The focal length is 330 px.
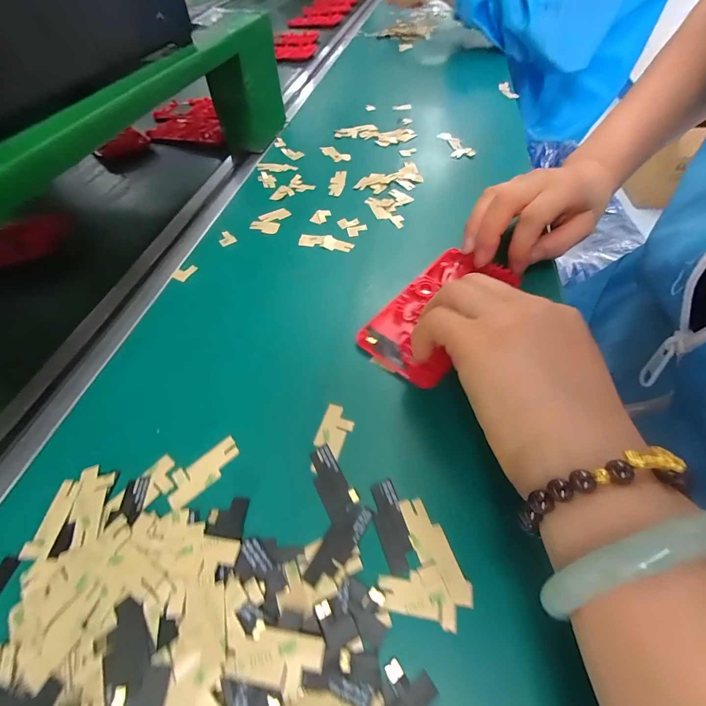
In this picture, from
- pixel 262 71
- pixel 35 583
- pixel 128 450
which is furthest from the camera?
pixel 262 71

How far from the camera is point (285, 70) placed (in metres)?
0.591

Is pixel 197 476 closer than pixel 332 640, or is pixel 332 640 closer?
pixel 332 640

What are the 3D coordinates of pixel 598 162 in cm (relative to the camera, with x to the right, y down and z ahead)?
(19.9, -15.4, 27.0)

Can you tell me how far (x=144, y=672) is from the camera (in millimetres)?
124

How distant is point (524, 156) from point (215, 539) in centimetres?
78.1

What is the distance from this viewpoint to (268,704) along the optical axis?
4.81 inches

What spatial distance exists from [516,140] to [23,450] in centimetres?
79.9

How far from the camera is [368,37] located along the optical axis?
2.226 feet

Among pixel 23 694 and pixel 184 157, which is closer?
pixel 23 694

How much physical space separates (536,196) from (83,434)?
32.7 centimetres

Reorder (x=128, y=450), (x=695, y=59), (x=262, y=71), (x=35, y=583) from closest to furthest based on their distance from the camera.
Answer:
1. (x=35, y=583)
2. (x=128, y=450)
3. (x=695, y=59)
4. (x=262, y=71)

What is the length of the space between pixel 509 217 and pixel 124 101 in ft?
0.858

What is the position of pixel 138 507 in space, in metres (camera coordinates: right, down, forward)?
(-0.107, 0.077, 0.165)

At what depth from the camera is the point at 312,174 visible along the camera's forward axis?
1.192ft

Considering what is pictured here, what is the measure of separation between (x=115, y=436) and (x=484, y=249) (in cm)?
26.7

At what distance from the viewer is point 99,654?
128 mm

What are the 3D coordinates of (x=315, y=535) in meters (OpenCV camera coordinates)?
(-0.018, 0.088, 0.160)

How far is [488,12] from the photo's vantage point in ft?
1.881

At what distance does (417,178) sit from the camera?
0.360 meters

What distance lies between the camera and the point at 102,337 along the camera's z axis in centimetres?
23.3

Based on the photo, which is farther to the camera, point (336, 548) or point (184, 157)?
point (184, 157)

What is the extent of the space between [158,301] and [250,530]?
0.184m
